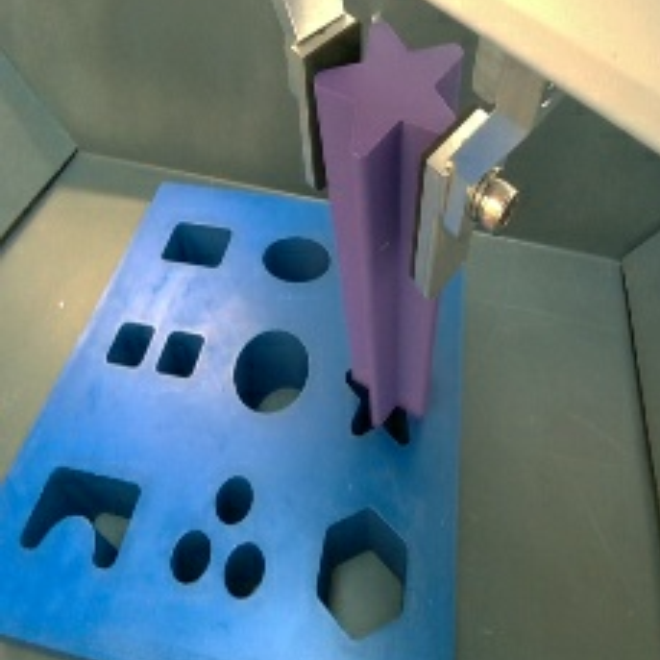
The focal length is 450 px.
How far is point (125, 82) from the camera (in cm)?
39.7
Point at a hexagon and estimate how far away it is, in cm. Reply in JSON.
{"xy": [361, 563], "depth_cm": 25.1}
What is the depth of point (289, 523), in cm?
21.6
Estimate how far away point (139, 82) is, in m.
0.393
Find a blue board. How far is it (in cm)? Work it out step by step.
Location: (197, 485)
Edge pixels: (37, 423), (455, 433)
Span in pixels = sqrt((455 - 37)^2 + (433 - 423)^2) = 418 px
Actual span ≈ 22.7 cm
Depth = focal length * actual span / span in pixels = 450 * 22.7 / 418 = 24.4 cm
